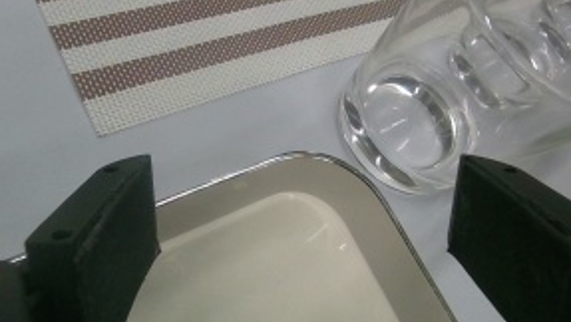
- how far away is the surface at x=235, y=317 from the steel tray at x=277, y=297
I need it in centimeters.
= 1.6
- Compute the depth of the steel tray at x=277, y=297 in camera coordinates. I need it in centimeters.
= 14.7
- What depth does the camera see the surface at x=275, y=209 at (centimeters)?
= 15.6
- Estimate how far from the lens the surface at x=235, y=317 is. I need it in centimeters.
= 14.0
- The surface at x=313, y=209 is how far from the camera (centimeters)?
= 16.1
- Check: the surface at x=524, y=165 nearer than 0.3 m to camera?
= yes
